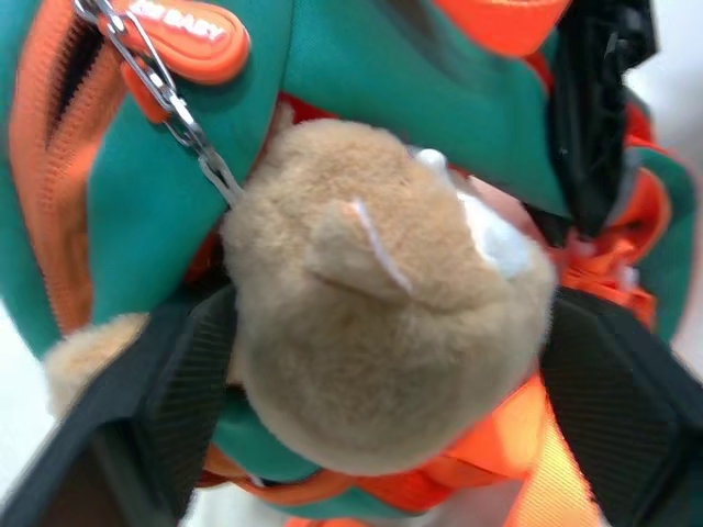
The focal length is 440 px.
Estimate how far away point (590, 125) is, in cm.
12.1
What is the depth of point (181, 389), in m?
0.067
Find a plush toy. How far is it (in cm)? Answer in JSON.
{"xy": [393, 301], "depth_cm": 7.5}
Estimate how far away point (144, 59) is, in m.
0.071
